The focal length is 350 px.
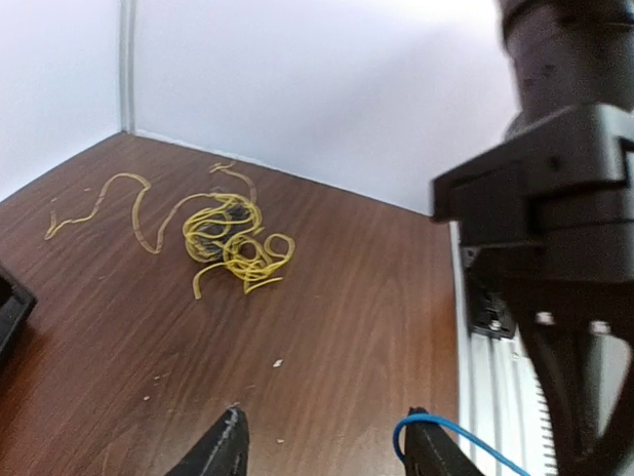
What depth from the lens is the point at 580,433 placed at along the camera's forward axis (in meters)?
0.072

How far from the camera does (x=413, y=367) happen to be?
326 mm

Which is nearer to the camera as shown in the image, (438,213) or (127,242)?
(438,213)

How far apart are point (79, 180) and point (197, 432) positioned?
0.466 m

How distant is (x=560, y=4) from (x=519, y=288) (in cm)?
8.4

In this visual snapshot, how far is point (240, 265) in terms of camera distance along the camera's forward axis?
390 millimetres

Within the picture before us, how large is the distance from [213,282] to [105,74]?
21.80 inches

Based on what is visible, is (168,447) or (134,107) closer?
(168,447)

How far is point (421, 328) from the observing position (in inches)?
14.67

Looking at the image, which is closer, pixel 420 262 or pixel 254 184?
pixel 420 262

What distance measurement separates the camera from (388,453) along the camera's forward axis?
0.248 meters

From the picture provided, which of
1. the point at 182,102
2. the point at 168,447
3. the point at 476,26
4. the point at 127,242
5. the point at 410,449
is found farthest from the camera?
the point at 182,102

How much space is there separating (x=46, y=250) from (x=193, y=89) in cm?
42.7

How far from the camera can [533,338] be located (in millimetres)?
89

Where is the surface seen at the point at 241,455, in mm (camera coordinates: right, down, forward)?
(-22, 62, 83)

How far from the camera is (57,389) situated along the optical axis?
0.226 metres

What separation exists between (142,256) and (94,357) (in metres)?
0.145

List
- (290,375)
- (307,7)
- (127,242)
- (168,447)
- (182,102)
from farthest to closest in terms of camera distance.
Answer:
(182,102) → (307,7) → (127,242) → (290,375) → (168,447)

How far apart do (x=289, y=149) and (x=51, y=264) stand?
0.450m

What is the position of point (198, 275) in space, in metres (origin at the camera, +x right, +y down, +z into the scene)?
(-0.133, 0.042, 0.372)

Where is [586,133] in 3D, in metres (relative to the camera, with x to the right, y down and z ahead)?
(0.041, -0.016, 0.040)

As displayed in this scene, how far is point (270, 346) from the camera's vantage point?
1.051ft

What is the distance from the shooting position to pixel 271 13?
0.510m
